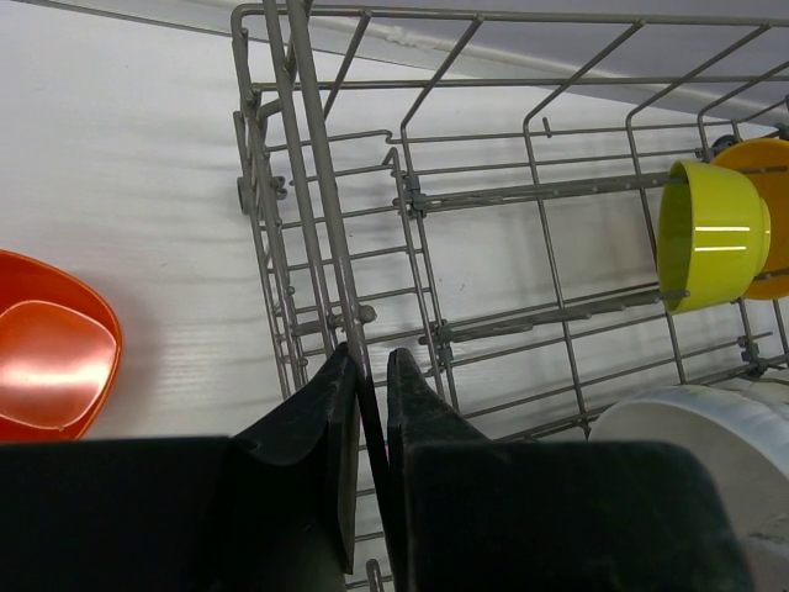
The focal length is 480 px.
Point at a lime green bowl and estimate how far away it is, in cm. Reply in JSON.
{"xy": [713, 227], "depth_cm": 31.0}
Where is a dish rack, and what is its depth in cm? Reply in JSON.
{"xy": [407, 212], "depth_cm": 36.3}
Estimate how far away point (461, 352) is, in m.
0.370
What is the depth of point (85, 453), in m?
0.034
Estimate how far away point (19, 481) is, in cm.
3.2
